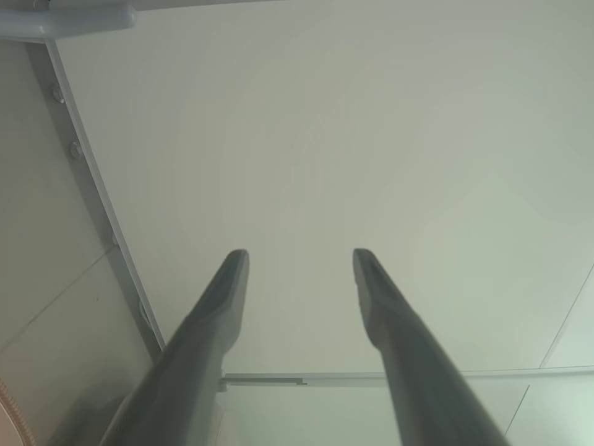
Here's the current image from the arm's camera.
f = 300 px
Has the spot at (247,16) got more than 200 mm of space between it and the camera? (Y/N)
Y.
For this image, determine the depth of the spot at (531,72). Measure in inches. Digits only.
21
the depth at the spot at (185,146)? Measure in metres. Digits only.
0.63
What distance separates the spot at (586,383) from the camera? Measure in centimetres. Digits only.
87
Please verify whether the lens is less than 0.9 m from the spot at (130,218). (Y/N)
Y.
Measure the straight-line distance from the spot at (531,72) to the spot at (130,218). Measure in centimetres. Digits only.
87
